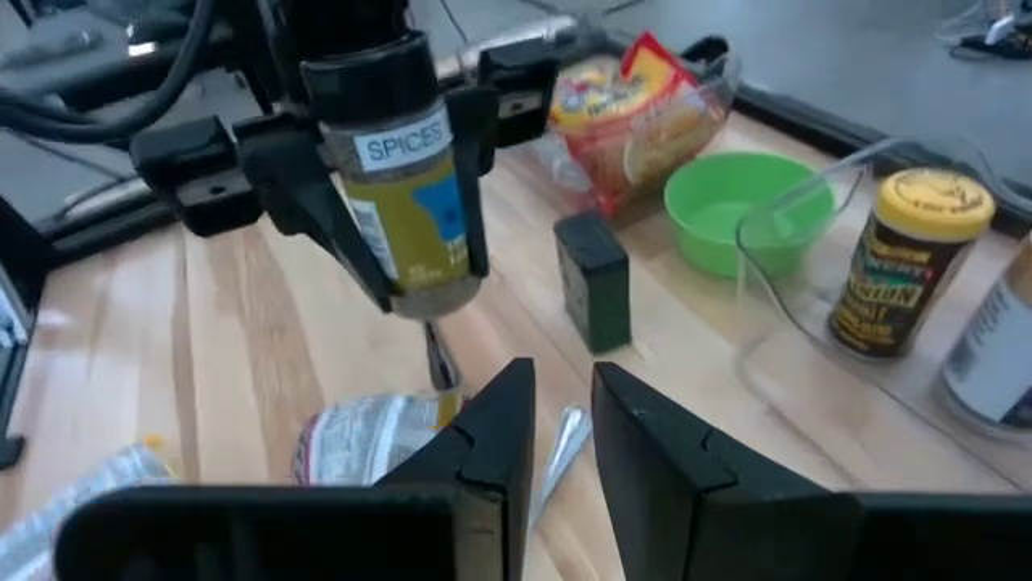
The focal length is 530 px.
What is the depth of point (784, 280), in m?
0.388
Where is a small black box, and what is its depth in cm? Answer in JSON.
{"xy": [592, 257], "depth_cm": 31.9}
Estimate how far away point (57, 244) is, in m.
0.564
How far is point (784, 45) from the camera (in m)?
2.606
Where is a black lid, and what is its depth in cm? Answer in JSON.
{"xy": [371, 86], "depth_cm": 16.9}
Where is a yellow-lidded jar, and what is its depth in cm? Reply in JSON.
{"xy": [932, 212], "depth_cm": 25.5}
